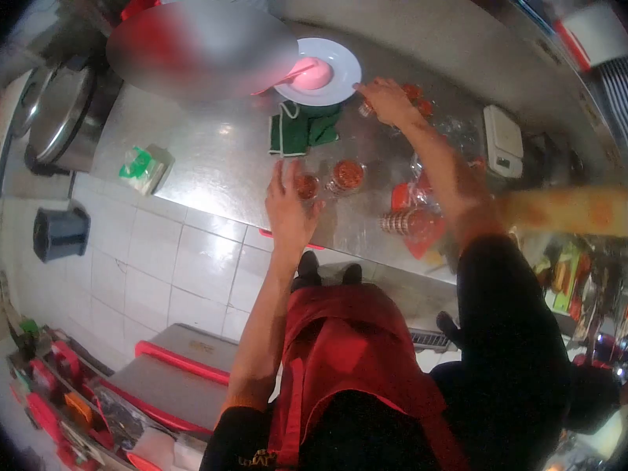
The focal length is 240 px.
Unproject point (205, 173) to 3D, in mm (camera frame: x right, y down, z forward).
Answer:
(-259, -146, 524)

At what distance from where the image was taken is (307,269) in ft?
4.521

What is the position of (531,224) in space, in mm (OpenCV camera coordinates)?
(688, -38, 535)

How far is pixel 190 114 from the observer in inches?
20.86

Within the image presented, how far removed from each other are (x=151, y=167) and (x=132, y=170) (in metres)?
0.052

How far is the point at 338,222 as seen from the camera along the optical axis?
21.74 inches

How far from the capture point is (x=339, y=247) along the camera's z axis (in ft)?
1.819

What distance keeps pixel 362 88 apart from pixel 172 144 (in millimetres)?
482

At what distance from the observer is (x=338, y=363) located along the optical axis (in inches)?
12.93

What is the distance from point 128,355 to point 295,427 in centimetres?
185.8

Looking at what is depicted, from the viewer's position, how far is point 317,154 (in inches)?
20.95

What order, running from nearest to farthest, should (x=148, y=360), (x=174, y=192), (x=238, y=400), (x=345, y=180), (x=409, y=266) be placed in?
1. (x=238, y=400)
2. (x=345, y=180)
3. (x=174, y=192)
4. (x=409, y=266)
5. (x=148, y=360)

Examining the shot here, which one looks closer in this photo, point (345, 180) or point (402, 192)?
point (345, 180)

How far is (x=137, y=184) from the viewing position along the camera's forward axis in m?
0.470

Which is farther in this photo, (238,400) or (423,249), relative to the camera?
(423,249)

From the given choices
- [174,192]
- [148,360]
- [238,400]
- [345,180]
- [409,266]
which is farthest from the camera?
[148,360]

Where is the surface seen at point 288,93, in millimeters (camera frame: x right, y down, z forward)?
(-64, -337, 503)

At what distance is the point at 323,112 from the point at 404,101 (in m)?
0.190

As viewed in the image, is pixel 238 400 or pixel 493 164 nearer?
pixel 238 400

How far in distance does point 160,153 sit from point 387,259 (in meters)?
0.632

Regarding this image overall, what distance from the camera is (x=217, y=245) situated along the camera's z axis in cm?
139.8

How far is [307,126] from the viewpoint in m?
0.505

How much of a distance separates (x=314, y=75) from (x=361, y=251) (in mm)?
444
